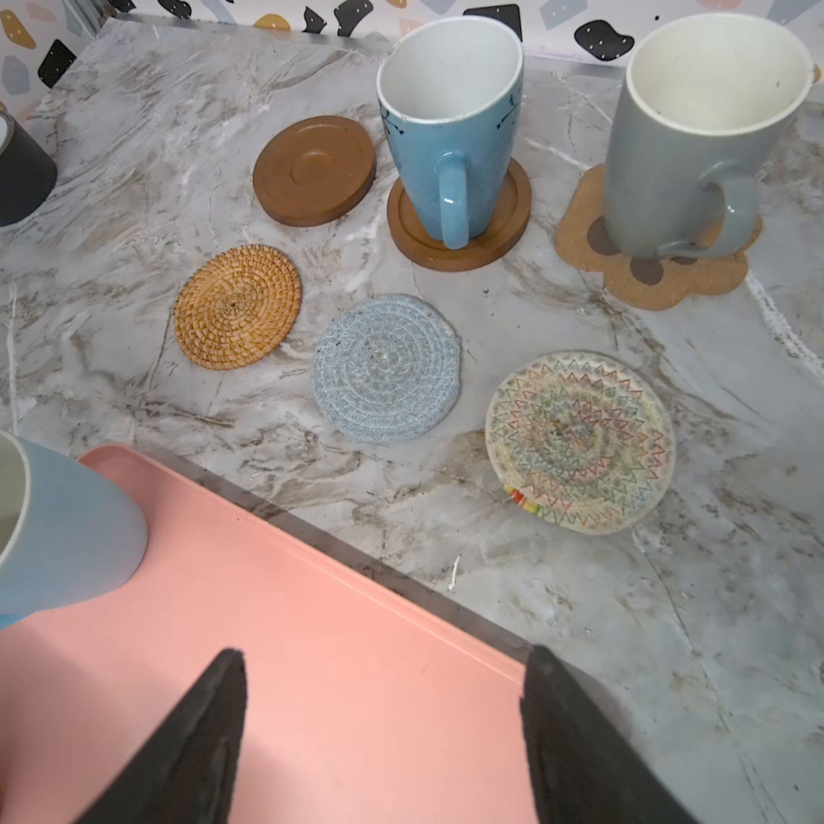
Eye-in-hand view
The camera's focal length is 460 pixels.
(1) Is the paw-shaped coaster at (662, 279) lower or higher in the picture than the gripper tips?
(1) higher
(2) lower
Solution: 1
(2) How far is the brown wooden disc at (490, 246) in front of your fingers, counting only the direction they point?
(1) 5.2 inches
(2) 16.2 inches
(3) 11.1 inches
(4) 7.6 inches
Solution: 3
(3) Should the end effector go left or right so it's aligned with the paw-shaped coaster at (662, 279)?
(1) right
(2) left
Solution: 1
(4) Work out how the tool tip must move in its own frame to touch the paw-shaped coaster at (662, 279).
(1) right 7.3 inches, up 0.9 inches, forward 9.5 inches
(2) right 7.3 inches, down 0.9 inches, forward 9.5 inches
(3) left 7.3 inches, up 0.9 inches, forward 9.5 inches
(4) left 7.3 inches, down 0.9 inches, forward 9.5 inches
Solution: 1
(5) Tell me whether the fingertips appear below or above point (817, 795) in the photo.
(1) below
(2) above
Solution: 2
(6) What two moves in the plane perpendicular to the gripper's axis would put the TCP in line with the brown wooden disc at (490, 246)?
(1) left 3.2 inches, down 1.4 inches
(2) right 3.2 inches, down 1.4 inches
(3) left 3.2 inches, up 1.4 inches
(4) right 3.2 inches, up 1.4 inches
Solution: 4
